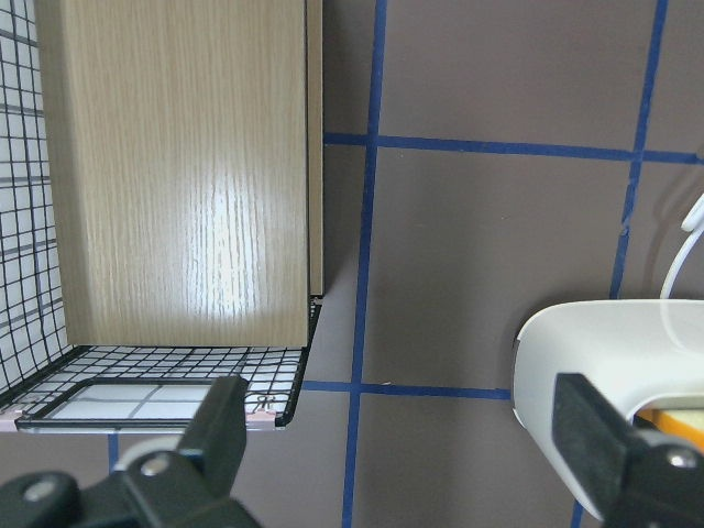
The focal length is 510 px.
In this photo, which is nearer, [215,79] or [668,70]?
[215,79]

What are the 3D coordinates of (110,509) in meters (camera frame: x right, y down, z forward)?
(-0.047, 0.047, 0.098)

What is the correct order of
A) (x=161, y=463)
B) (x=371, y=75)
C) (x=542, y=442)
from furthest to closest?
(x=371, y=75), (x=542, y=442), (x=161, y=463)

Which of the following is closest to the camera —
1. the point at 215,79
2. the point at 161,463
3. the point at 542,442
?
the point at 161,463

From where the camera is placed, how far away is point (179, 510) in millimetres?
88

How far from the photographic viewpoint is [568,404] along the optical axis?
13.7cm

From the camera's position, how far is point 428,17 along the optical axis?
1.479 feet

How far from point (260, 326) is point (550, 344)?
0.24m

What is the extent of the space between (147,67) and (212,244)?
0.442ft

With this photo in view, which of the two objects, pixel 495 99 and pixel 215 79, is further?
pixel 495 99

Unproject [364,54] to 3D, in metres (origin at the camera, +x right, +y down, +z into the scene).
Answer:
(0.009, -0.189, 0.454)

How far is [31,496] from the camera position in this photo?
0.09m

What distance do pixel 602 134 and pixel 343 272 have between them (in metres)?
0.27

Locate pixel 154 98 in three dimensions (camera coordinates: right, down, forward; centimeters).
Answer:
(-14.5, -12.2, 36.9)

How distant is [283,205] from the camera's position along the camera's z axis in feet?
1.27

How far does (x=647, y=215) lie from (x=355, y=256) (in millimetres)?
275

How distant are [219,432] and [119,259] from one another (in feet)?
1.01

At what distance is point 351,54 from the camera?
0.45 metres

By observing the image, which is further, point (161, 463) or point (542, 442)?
point (542, 442)

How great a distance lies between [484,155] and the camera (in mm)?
468

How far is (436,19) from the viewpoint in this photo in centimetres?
45.1

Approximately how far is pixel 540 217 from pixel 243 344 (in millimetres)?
292

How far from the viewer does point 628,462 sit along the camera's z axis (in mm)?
108
